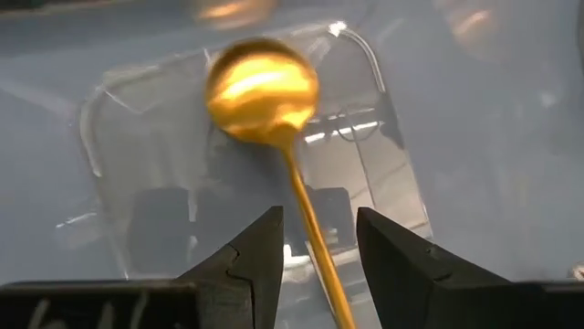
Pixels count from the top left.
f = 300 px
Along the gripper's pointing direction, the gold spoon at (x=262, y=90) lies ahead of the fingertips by 28 mm.
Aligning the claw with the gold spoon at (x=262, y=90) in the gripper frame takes 23 mm to the left and 44 mm up.
